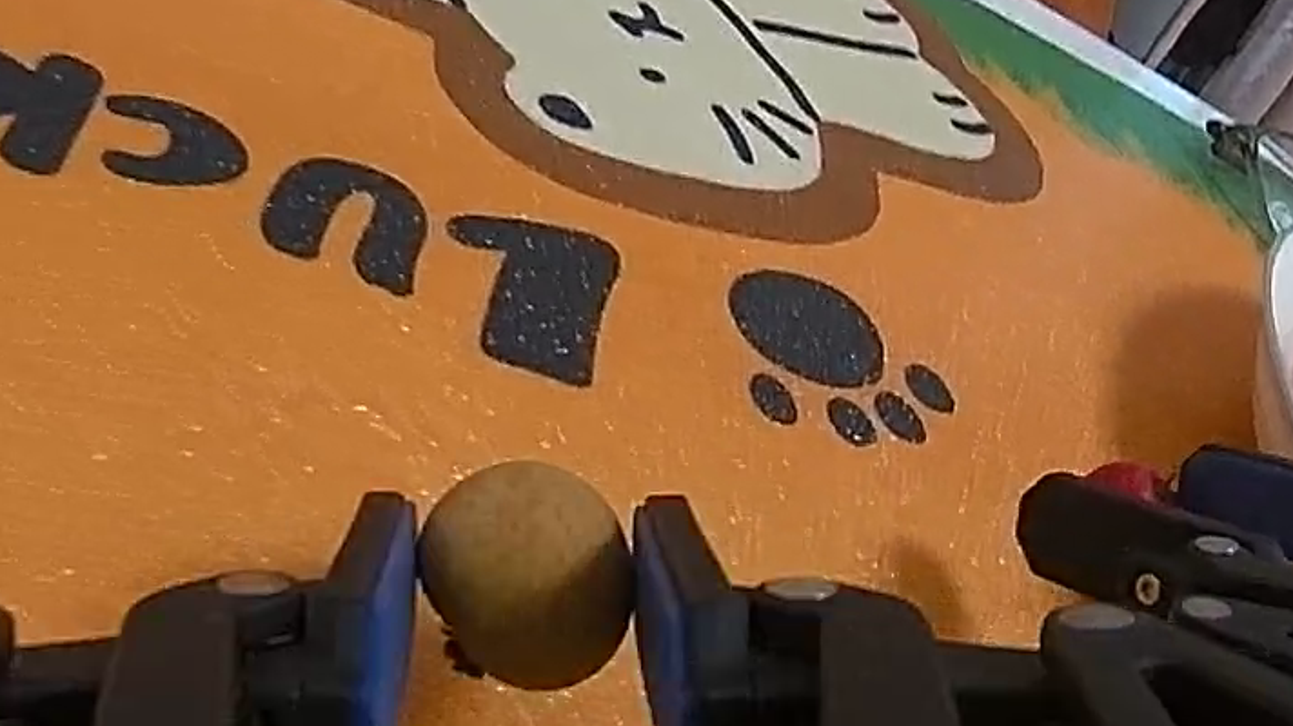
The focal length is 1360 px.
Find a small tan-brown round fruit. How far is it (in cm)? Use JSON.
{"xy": [525, 574], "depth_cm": 13.8}
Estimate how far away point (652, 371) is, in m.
0.246
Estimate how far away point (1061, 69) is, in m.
0.431
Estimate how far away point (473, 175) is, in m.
0.265
